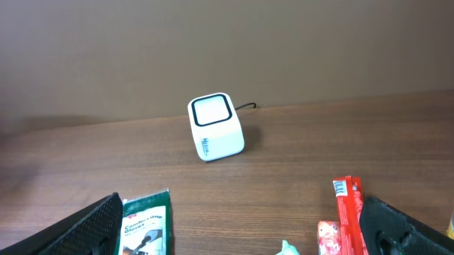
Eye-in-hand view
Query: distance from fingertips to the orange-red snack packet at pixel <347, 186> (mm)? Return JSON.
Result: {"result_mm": 245}
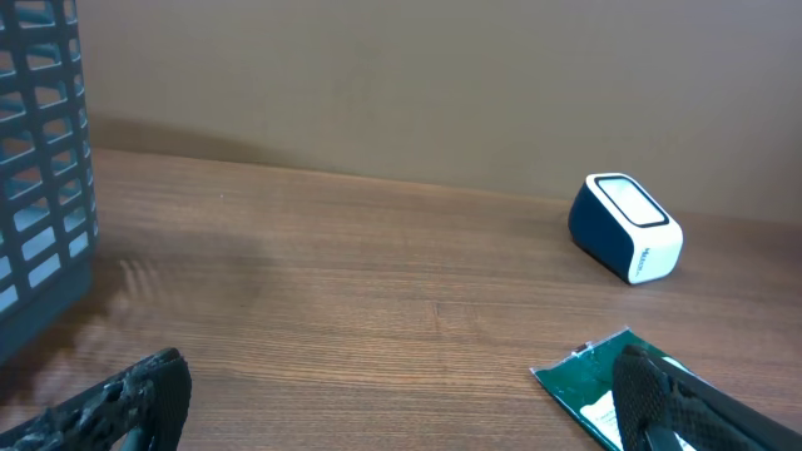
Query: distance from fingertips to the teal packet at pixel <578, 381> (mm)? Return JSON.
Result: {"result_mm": 289}
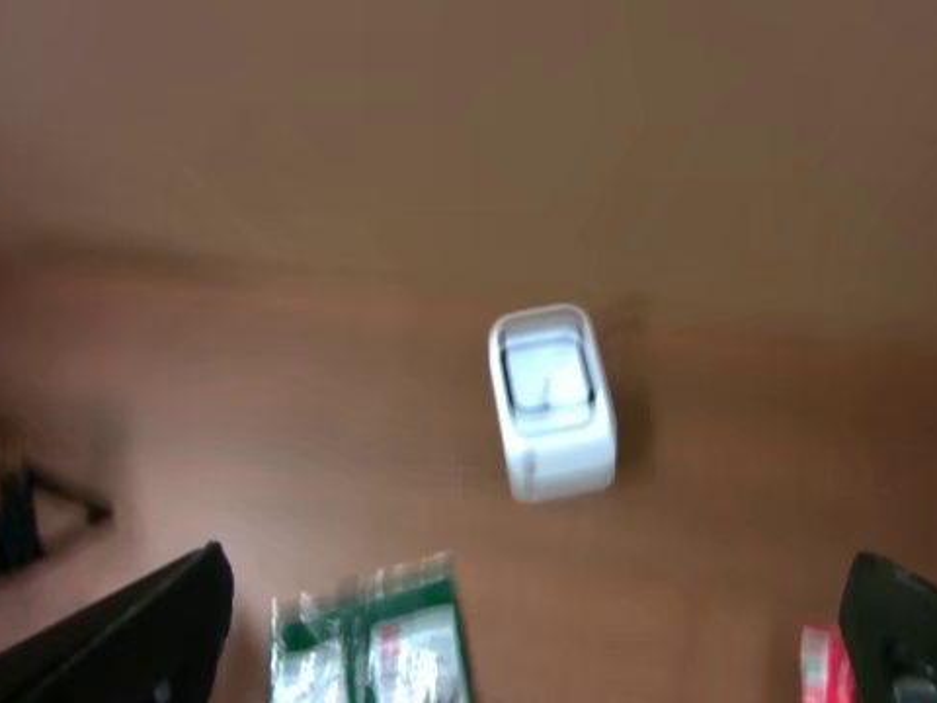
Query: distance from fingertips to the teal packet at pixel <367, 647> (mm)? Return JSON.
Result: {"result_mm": 430}
